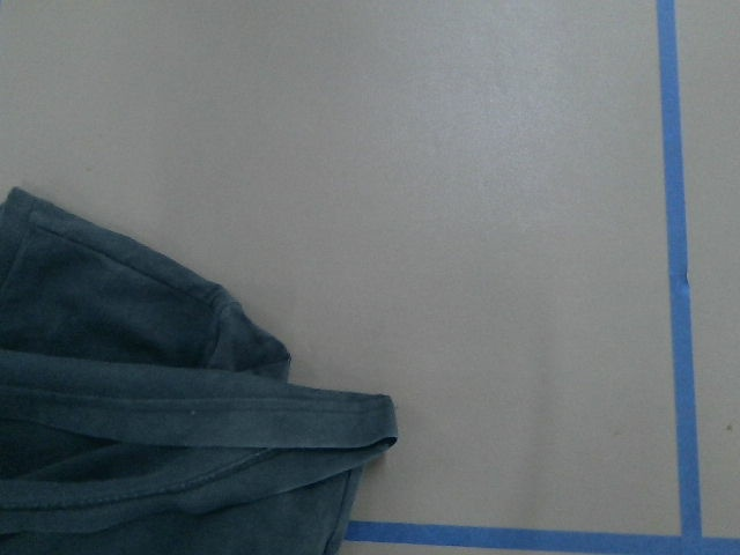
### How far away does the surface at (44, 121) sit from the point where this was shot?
I'd say 30.8 cm.

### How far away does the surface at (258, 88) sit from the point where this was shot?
I'd say 30.6 cm.

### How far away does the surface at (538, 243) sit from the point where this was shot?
I'd say 28.7 cm.

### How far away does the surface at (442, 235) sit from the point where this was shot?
I'd say 28.9 cm.

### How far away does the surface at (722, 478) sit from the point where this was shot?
I'd say 26.3 cm.

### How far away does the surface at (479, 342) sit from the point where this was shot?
I'd say 27.9 cm.

